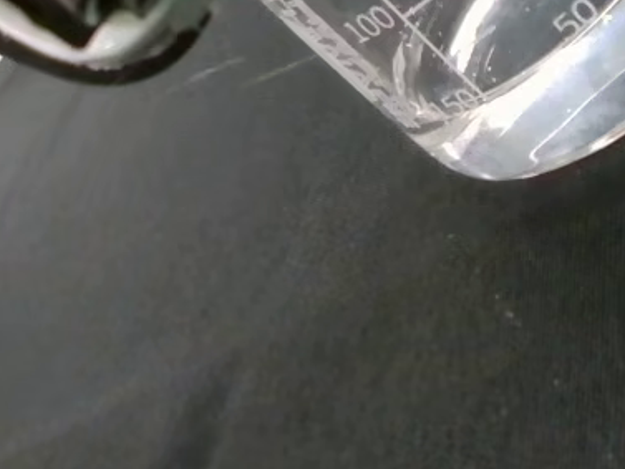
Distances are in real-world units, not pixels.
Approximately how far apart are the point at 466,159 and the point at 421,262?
0.062ft

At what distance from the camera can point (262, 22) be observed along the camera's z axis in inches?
12.36

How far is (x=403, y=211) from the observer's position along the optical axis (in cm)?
18.1

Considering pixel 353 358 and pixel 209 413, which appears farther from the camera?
pixel 209 413

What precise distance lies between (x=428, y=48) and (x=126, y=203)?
187mm

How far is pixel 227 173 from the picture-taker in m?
0.260

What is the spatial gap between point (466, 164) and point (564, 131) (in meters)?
0.018

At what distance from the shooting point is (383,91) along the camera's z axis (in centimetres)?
15.3

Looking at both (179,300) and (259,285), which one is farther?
(179,300)

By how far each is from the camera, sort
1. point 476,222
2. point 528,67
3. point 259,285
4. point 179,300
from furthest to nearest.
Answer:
point 179,300 → point 259,285 → point 476,222 → point 528,67

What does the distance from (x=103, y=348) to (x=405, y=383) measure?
12.3 centimetres

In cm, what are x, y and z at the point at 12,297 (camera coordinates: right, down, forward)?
(-10.4, 2.2, 35.0)

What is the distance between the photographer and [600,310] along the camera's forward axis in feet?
0.421

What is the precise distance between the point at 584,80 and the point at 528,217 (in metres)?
0.022

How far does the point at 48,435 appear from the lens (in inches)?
9.70

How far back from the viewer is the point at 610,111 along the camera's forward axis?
143 millimetres

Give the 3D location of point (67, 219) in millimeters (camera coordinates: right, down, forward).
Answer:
(-86, -5, 354)

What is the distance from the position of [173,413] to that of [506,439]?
92 mm

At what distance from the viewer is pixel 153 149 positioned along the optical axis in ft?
1.065

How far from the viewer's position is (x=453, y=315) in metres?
0.151

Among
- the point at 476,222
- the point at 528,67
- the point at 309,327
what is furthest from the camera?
the point at 309,327

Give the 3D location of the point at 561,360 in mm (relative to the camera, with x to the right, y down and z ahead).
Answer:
(31, 16, 128)

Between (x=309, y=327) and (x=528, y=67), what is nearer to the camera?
(x=528, y=67)
